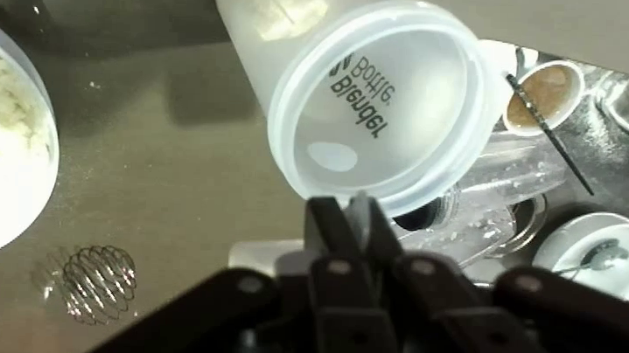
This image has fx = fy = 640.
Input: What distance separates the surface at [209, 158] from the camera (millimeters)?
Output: approx. 447 millimeters
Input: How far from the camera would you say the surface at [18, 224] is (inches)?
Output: approx. 14 inches
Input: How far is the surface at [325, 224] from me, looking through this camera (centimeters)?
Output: approx. 16 centimeters
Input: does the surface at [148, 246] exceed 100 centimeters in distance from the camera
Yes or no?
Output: no
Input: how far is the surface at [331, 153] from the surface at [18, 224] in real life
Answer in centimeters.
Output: approx. 18 centimeters
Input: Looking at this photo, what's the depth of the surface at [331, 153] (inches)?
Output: approx. 12 inches
